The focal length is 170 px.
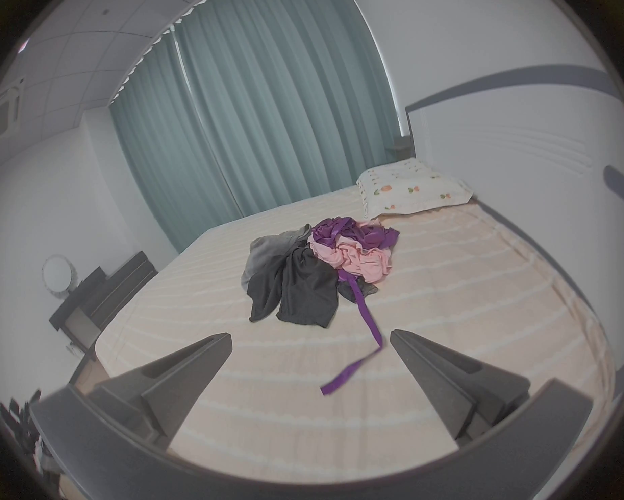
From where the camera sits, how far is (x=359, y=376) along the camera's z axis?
25.6cm

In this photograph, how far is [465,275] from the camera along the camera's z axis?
1.086 feet

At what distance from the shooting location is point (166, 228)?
2168 mm

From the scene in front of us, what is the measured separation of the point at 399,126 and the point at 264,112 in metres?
1.16

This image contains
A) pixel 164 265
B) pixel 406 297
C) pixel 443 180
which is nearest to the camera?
pixel 406 297

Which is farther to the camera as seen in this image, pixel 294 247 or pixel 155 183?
pixel 155 183

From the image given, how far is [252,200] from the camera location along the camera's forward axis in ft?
5.69

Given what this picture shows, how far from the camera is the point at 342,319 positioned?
368 mm

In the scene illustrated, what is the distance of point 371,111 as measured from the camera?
1173 mm

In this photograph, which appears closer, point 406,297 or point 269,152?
point 406,297

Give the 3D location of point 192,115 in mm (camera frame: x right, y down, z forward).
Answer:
(-1211, -1367, 1272)

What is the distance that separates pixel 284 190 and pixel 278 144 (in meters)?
0.43

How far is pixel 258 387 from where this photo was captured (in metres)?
0.28

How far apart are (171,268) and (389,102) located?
2.13 m

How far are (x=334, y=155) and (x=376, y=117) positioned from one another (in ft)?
1.60

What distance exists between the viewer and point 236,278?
25.60 inches

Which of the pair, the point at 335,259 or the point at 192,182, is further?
the point at 192,182

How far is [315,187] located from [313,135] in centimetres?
46.4

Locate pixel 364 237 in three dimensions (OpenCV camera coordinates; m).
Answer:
(0.139, -0.033, 0.453)

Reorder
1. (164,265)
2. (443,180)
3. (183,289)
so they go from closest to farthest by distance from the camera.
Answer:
(443,180), (183,289), (164,265)

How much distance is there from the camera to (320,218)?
0.88 meters

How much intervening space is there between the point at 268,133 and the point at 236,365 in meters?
1.66

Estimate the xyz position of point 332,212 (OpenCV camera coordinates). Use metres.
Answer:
(0.106, -0.193, 0.897)
